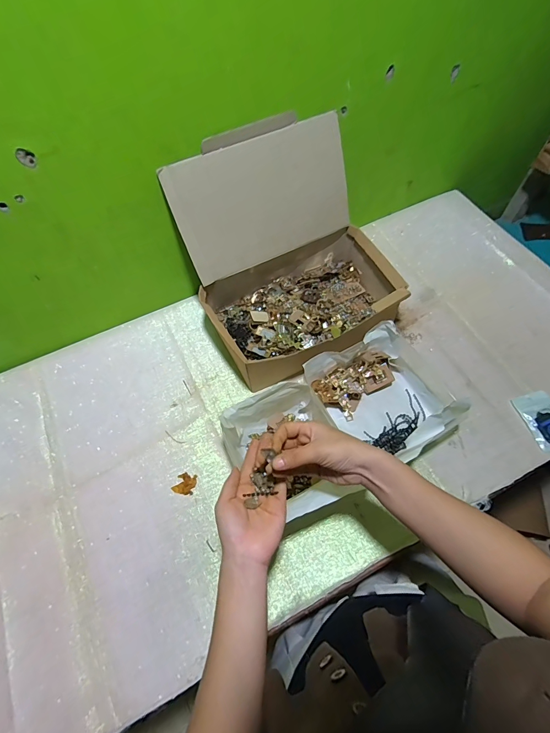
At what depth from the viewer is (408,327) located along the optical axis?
2.265ft

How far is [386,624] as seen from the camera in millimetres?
340

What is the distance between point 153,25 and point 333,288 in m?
0.479

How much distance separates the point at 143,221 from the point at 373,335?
432mm

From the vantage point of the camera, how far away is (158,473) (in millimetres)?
576

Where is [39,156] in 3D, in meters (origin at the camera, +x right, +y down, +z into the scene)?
(-0.300, -0.267, 0.443)

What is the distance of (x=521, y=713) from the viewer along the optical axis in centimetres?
18.0

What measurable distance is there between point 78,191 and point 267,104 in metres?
0.306

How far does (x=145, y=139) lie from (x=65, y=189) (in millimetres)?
133

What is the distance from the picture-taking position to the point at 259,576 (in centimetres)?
36.6

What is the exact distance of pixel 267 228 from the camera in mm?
638

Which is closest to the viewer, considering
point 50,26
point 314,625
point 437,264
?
point 50,26

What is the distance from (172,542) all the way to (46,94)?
61.2cm

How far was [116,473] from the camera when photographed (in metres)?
0.581

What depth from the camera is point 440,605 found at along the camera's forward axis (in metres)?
0.296

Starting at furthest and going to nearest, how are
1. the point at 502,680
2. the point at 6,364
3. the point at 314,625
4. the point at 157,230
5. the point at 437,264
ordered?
1. the point at 437,264
2. the point at 6,364
3. the point at 157,230
4. the point at 314,625
5. the point at 502,680

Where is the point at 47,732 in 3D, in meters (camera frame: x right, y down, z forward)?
(-0.281, 0.452, 0.429)

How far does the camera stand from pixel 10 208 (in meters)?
0.470

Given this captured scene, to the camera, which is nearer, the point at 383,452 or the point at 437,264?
the point at 383,452

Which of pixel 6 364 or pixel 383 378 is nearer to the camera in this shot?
pixel 383 378

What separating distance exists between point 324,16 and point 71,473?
781 mm

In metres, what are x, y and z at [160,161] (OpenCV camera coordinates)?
(-0.172, -0.307, 0.518)

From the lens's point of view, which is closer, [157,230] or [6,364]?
[157,230]
